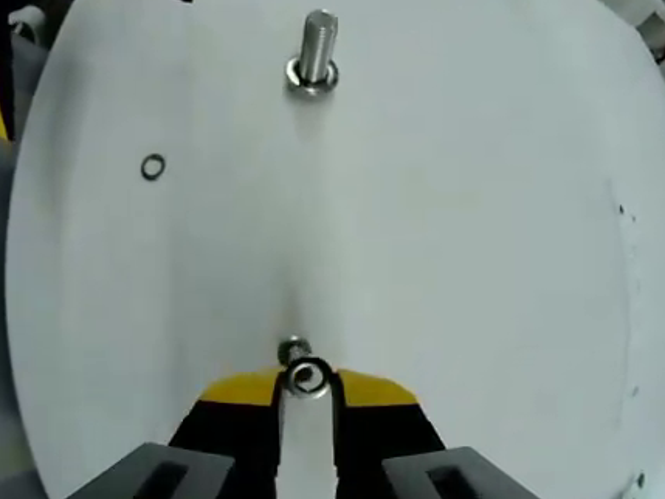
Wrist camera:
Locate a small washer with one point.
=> [309, 377]
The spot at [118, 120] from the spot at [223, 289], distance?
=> Straight line: 14.7 centimeters.
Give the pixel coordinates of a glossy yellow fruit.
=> There isn't a glossy yellow fruit in this view.
